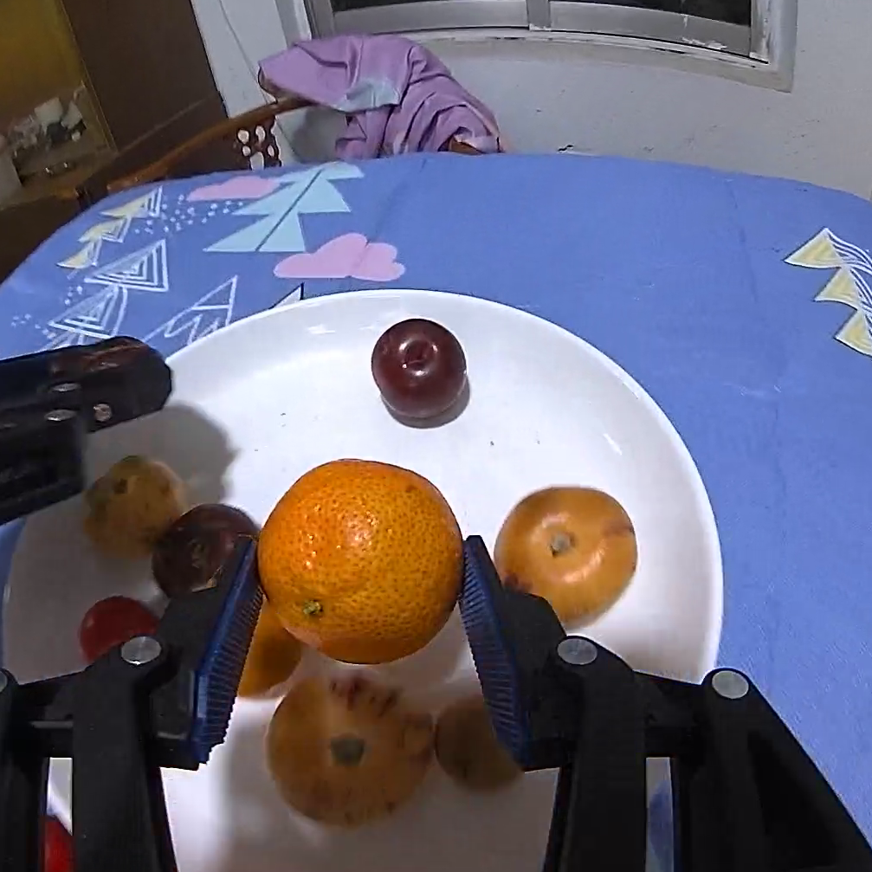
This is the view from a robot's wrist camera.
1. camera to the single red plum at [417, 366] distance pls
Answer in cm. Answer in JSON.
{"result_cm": 20.6}
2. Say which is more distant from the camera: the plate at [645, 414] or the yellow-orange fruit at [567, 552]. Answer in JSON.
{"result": "plate"}
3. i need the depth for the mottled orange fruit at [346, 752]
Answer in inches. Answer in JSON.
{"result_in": 4.6}
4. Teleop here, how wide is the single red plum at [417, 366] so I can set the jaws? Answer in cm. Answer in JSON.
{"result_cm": 3.6}
